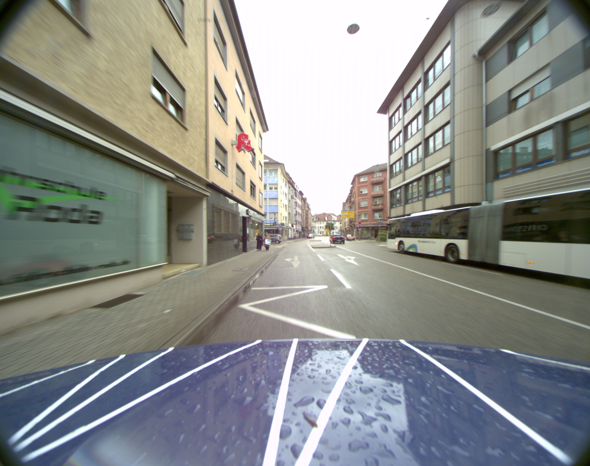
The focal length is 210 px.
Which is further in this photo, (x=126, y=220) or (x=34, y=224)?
(x=126, y=220)

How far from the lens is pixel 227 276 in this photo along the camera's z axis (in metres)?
7.85

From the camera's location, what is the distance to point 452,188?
15483mm

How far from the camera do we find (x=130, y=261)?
16.5ft

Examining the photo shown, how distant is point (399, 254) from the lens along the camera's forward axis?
15.8 metres

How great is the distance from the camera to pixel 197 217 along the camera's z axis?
8.94 meters

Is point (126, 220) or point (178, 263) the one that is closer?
point (126, 220)

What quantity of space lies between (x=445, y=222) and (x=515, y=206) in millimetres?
6569

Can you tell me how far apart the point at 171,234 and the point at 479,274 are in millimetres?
12652

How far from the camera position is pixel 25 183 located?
3.12m

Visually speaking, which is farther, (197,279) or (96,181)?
(197,279)

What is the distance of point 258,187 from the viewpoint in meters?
21.4

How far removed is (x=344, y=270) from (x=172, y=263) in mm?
7436

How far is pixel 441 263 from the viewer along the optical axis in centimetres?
1105

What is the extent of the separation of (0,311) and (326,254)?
47.0 ft

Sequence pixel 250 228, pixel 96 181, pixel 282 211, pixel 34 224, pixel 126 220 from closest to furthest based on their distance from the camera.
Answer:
pixel 34 224 → pixel 96 181 → pixel 126 220 → pixel 250 228 → pixel 282 211

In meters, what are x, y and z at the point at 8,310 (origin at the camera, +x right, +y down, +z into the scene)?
(-4.02, 1.04, 2.90)

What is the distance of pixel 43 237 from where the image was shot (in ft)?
11.0

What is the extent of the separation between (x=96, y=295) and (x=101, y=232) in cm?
132

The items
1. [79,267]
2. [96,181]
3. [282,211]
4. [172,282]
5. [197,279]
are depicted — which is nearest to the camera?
[79,267]

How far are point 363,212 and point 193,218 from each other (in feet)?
158

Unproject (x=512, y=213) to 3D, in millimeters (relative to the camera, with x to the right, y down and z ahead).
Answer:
(7815, -790, 7468)

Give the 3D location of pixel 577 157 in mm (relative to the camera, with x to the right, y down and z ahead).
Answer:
(13090, -3641, 9648)
